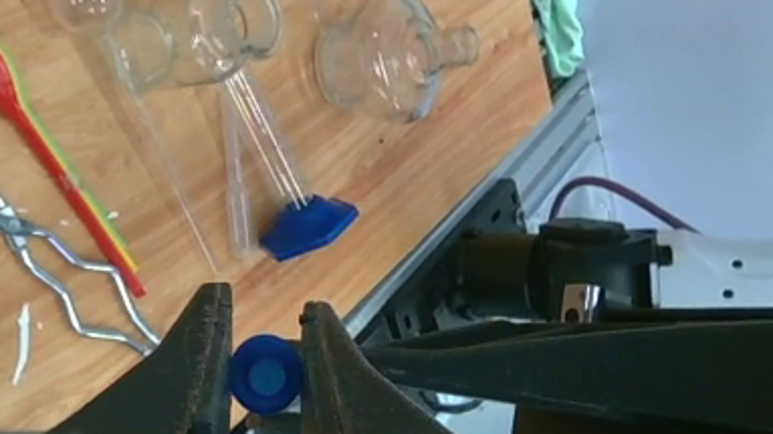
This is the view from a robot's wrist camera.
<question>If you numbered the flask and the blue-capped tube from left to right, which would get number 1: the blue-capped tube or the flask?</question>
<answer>The blue-capped tube</answer>
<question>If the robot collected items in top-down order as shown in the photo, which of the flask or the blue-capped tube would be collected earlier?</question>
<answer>The flask</answer>
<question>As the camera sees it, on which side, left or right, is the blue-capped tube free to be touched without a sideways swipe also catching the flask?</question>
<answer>Left</answer>
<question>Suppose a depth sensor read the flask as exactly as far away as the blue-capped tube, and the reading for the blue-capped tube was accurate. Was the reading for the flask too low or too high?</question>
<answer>Too low</answer>
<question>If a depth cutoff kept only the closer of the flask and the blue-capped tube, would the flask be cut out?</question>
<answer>Yes</answer>
